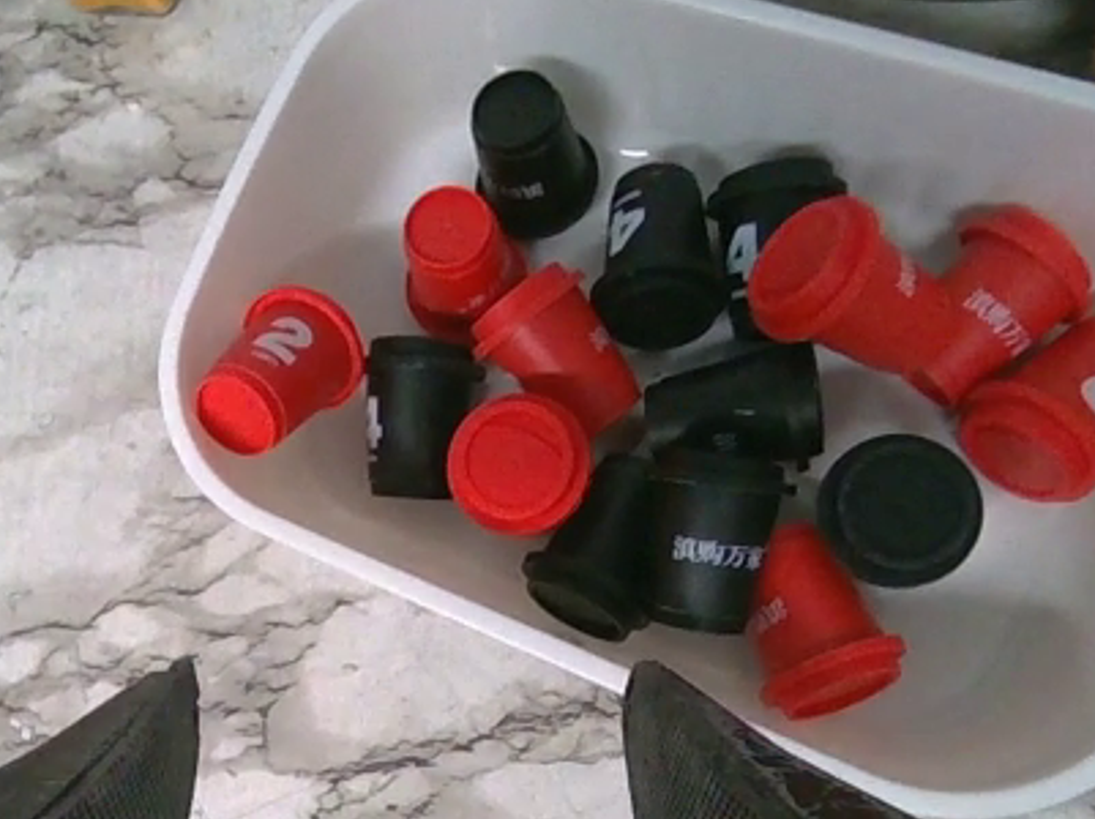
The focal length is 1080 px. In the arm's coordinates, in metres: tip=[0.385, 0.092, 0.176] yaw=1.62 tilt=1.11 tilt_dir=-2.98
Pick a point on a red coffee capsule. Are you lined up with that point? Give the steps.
Red coffee capsule: pixel (831, 659)
Where the gripper would land if lowered straight down: (543, 754)
Offset right in the picture ~ 0.074 m
Offset up in the picture ~ 0.018 m
Picture right, in the arm's axes = (cos(yaw), sin(yaw)) = (cos(1.62), sin(1.62)) = (-0.049, 0.999)
Picture up, in the arm's axes = (-sin(yaw), cos(yaw)) = (-0.999, -0.049)
Move = offset right * picture right + offset up * picture up = 0.074 * (-0.049, 0.999) + 0.018 * (-0.999, -0.049) = (-0.022, 0.073) m
Target = tip + move = (0.385, 0.092) + (-0.022, 0.073) = (0.363, 0.165) m
Distance to move = sqrt((-0.022)**2 + 0.073**2) = 0.076 m
Lined up (within 0.02 m)? 0.076 >= 0.02, so no
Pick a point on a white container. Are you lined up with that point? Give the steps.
White container: pixel (1060, 645)
Where the gripper would land if lowered straight down: (543, 754)
Offset right in the picture ~ 0.129 m
Offset up in the picture ~ 0.023 m
Picture right, in the arm's axes = (cos(yaw), sin(yaw)) = (cos(1.62), sin(1.62)) = (-0.049, 0.999)
Picture up, in the arm's axes = (-sin(yaw), cos(yaw)) = (-0.999, -0.049)
Move = offset right * picture right + offset up * picture up = 0.129 * (-0.049, 0.999) + 0.023 * (-0.999, -0.049) = (-0.029, 0.128) m
Target = tip + move = (0.385, 0.092) + (-0.029, 0.128) = (0.356, 0.220) m
Distance to move = sqrt((-0.029)**2 + 0.128**2) = 0.131 m
Lined up (within 0.02 m)? 0.131 >= 0.02, so no
